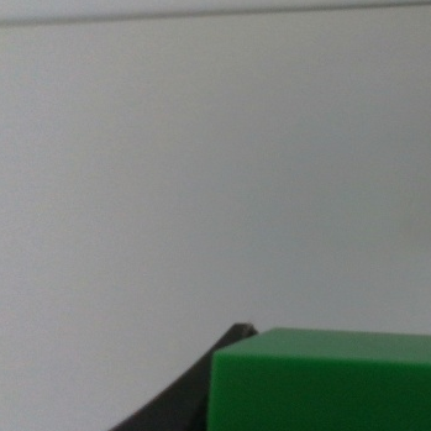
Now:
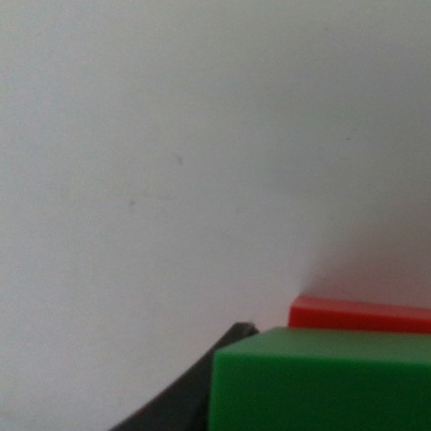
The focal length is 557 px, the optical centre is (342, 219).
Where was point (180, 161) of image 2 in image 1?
out of view
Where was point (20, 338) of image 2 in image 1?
out of view
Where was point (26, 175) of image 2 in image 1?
out of view
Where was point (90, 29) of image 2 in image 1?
out of view
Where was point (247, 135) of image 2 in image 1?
out of view
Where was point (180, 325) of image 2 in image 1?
out of view
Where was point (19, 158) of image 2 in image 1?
out of view
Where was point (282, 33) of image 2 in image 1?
out of view
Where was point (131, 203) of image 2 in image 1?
out of view
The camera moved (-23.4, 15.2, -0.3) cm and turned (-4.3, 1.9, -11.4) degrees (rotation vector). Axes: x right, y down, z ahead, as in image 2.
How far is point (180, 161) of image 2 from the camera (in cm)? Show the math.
Same point in image 1: out of view, so can't triangulate
Depth ≈ 17.8 cm
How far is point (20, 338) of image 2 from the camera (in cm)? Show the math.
Same point in image 1: out of view, so can't triangulate
Depth ≈ 16.8 cm
